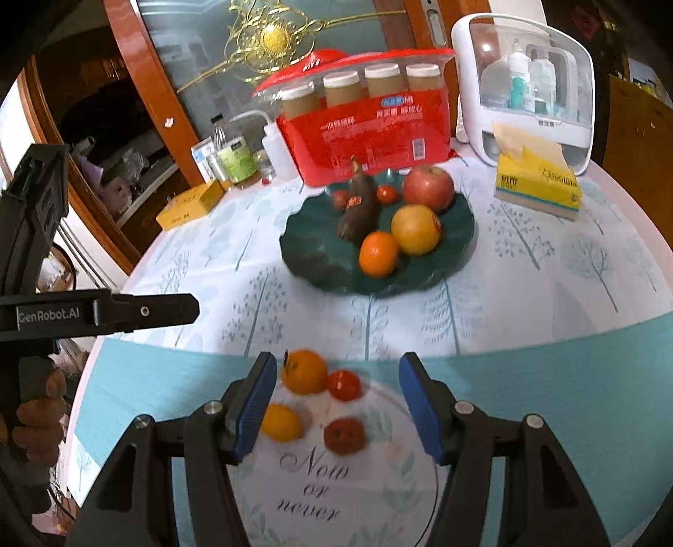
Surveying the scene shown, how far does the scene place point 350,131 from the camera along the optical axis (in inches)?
13.70

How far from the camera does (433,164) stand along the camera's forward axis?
0.41m

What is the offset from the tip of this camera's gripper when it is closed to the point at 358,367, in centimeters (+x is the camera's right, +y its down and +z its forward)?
(1.7, 3.1, 8.7)

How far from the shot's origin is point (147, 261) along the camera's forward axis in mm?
495

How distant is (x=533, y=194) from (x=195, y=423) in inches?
16.06

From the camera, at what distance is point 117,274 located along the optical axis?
1.05 meters

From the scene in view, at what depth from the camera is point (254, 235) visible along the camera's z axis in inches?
15.73

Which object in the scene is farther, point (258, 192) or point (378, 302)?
point (258, 192)

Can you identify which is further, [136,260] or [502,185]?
[136,260]

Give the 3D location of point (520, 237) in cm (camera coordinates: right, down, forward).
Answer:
(22.4, -6.3, 25.1)

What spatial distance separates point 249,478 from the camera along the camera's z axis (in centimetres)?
17.0

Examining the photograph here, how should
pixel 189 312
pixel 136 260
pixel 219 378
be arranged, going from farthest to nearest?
pixel 136 260 > pixel 219 378 > pixel 189 312

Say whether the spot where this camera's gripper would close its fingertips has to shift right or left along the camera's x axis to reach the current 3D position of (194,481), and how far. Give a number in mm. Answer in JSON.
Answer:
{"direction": "left", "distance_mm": 37}

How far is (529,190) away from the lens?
258 millimetres

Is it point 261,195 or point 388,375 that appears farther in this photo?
point 261,195

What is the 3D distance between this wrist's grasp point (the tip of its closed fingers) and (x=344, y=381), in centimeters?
6.9

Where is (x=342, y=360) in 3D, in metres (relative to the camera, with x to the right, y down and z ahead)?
(0.005, 0.064, 0.225)

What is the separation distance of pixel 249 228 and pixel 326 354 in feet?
0.95

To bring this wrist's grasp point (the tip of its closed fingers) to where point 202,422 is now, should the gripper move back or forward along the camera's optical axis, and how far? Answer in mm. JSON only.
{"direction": "back", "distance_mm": 63}

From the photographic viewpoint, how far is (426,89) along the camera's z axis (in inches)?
11.42

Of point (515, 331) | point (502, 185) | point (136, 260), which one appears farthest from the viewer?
point (136, 260)

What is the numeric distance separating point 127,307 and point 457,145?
0.59 metres

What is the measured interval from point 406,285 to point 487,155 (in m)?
0.33

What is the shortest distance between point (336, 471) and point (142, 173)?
5.972 feet

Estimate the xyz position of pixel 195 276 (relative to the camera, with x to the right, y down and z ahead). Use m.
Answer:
(-0.235, -0.022, 0.380)

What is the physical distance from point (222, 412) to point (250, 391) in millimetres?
15

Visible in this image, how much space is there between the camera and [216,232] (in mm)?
455
